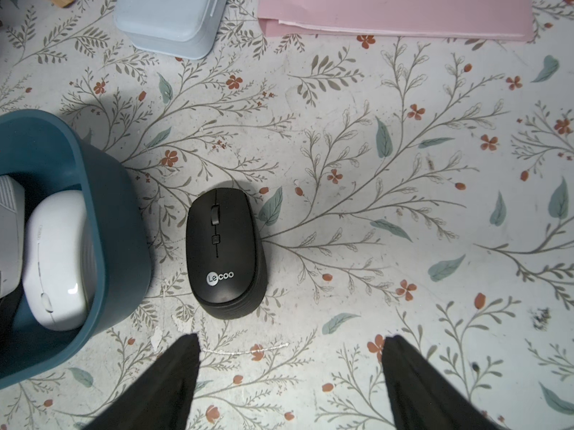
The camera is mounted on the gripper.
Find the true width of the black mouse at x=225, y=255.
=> approximately 5.9cm
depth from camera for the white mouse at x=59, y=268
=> approximately 18.9cm
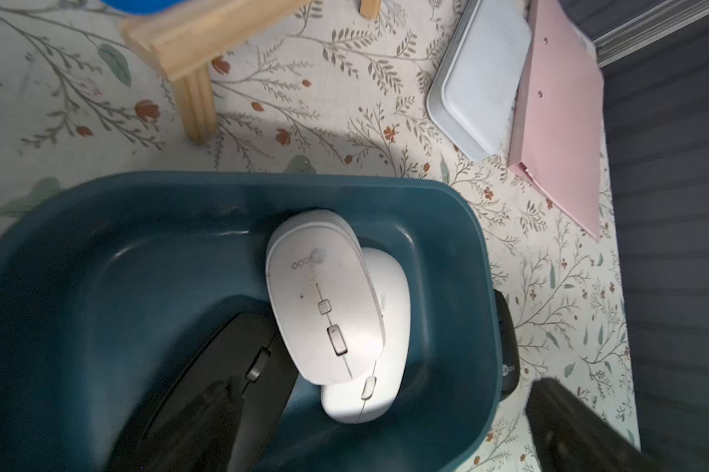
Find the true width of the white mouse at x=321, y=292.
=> approximately 5.4cm
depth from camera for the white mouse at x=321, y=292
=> approximately 16.7cm
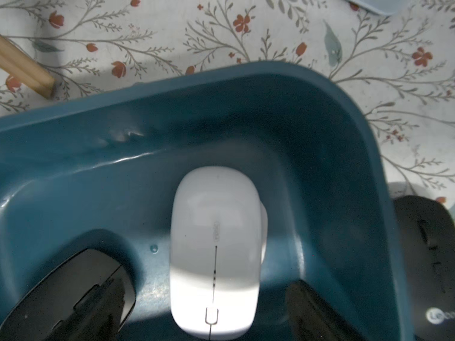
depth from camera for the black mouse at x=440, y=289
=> approximately 12.5cm
